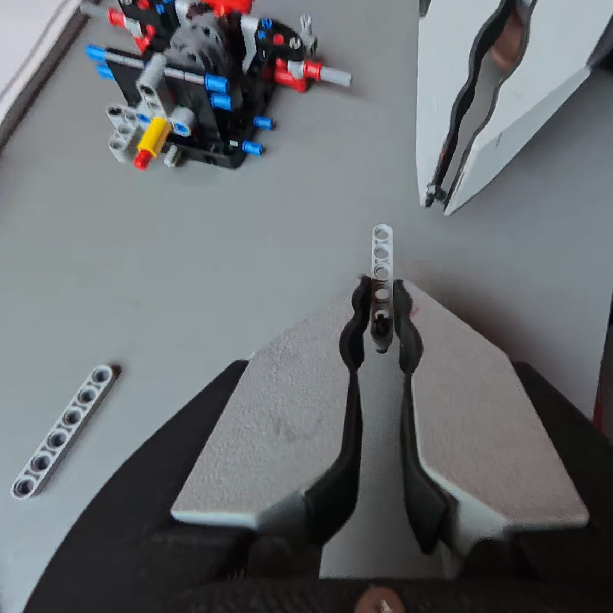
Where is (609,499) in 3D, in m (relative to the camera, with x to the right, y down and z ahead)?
(0.048, 0.030, 0.058)

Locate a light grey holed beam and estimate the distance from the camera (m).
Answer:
(381, 254), 0.151 m

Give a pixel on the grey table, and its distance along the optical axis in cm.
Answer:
[207, 282], 18.7 cm

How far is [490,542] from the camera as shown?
0.056 metres

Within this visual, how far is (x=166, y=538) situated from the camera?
0.065m

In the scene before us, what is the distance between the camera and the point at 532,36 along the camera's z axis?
132 mm

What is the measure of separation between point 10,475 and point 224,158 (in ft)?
0.473

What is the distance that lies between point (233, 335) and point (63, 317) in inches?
2.53

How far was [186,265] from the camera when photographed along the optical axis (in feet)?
0.624

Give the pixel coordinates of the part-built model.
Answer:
[207,74]

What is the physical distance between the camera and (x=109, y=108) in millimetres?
206

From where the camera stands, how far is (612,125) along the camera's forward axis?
0.698ft

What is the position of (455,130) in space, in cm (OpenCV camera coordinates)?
(5.5, -6.3, 14.6)

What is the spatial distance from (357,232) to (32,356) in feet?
0.439

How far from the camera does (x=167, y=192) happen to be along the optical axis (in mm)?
206

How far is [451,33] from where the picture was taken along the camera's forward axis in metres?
0.144

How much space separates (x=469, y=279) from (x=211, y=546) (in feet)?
0.501
